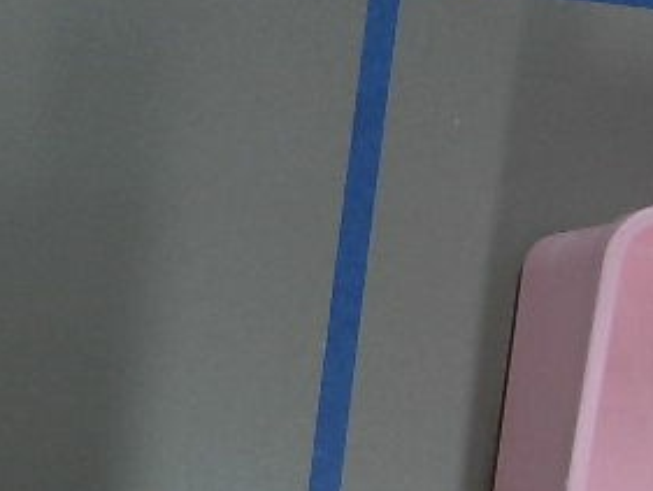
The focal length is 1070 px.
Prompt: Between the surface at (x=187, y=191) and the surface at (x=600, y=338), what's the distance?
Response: 146 mm

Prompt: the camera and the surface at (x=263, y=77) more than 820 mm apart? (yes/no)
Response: no

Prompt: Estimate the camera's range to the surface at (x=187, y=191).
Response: 341 mm

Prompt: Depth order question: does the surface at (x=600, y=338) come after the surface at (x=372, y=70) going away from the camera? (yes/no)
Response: no

